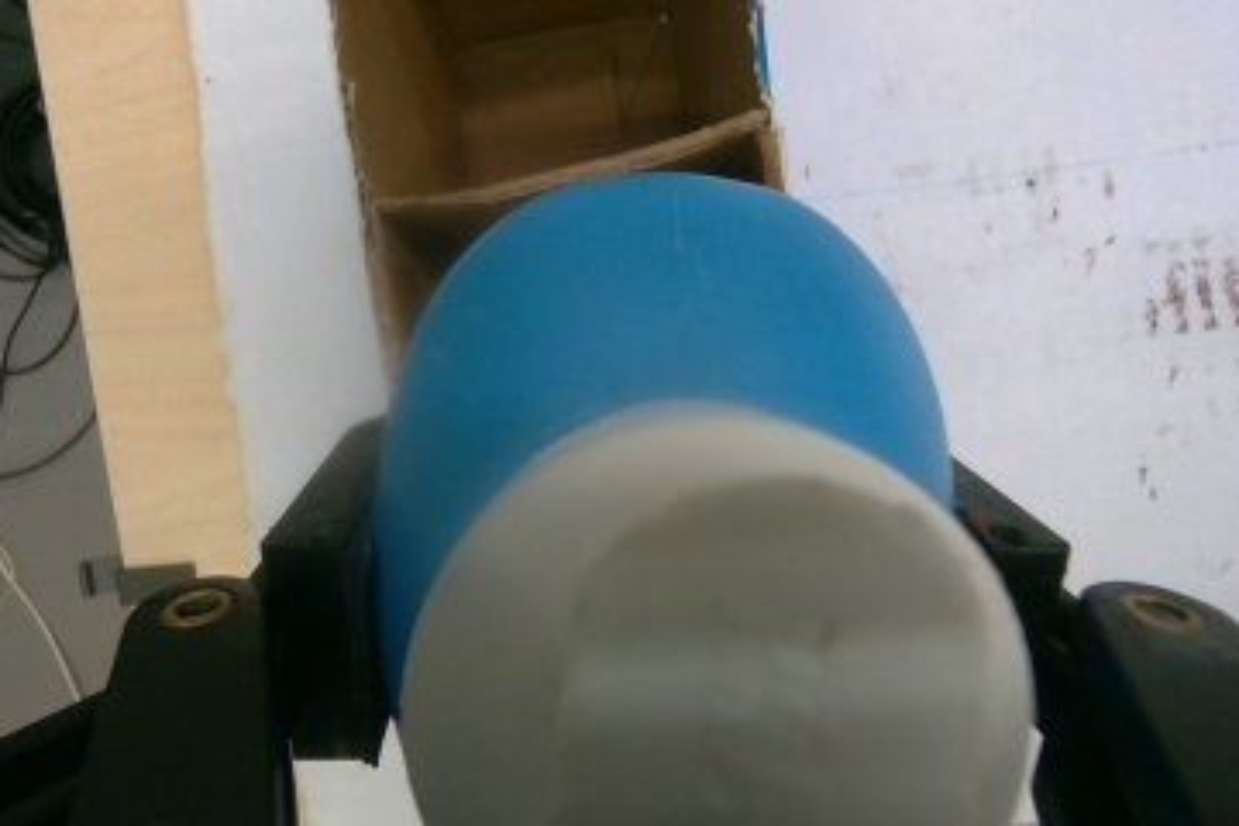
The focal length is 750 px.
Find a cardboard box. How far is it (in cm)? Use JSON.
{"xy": [514, 98], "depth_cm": 32.9}
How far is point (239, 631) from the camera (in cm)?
6.6
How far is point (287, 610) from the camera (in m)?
0.073
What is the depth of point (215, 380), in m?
0.381
